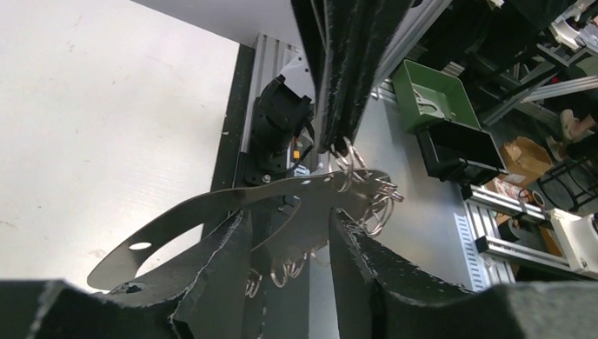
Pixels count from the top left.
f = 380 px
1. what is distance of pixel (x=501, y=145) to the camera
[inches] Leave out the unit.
102.3
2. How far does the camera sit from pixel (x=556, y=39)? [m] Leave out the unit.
1.808
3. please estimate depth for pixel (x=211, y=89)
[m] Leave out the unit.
0.666
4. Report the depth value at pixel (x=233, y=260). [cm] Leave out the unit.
10.3
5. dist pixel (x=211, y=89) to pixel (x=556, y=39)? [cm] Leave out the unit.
186.8
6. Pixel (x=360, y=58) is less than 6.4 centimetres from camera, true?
no
